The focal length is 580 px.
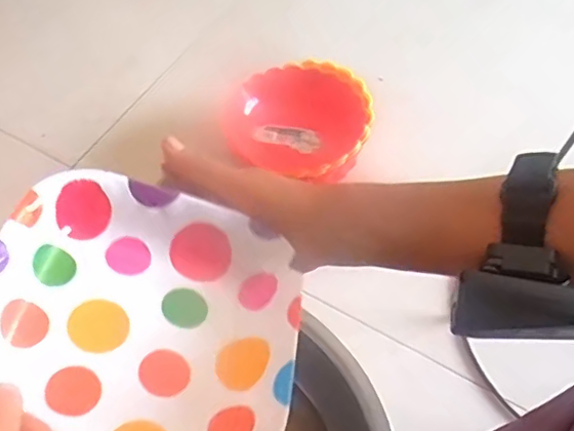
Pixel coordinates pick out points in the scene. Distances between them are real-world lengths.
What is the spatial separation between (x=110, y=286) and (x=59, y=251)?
0.037 meters

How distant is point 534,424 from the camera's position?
32.9 cm

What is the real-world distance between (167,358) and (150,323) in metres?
0.025

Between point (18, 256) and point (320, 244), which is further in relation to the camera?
point (320, 244)

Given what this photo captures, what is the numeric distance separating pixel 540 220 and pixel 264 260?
0.531 feet

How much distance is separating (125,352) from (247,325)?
7.5 cm

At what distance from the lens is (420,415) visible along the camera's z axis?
689mm

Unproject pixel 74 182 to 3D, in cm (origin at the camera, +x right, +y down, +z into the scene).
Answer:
(-13.3, -2.1, 35.6)

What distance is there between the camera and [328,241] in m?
0.383

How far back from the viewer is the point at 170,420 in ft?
0.986

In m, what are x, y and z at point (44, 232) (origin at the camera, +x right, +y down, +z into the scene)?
(-0.145, 0.010, 0.339)

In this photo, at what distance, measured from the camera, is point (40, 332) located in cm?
31.0

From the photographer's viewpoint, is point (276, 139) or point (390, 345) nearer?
point (390, 345)

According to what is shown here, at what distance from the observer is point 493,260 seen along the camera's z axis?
31.7cm

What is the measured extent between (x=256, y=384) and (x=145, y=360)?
64 mm

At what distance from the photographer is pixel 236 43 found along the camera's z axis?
1406 millimetres

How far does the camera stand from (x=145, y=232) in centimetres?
37.0

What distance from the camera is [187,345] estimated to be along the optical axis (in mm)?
335

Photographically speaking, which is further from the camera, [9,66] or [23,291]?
[9,66]

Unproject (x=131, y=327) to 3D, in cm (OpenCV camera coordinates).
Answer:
(-9.0, 6.5, 33.1)

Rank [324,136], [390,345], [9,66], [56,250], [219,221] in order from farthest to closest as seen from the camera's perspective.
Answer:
1. [9,66]
2. [324,136]
3. [390,345]
4. [219,221]
5. [56,250]

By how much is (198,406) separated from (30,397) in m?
0.086

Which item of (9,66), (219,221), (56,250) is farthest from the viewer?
(9,66)
